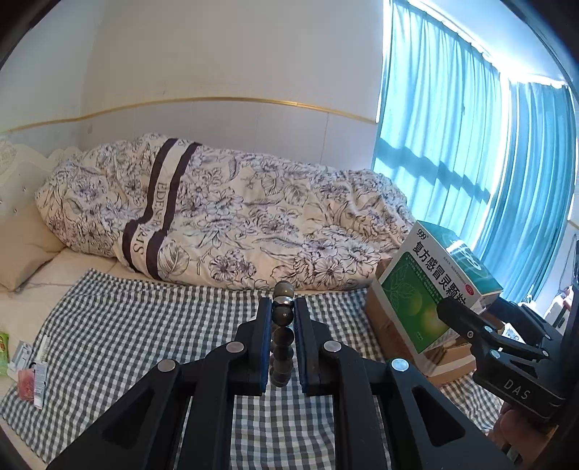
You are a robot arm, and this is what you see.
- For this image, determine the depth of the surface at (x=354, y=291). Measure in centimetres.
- about 57.2 cm
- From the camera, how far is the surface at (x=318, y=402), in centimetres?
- about 30.5 cm
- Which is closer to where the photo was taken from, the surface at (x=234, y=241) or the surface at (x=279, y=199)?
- the surface at (x=234, y=241)
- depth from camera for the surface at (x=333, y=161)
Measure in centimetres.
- about 124.6 cm
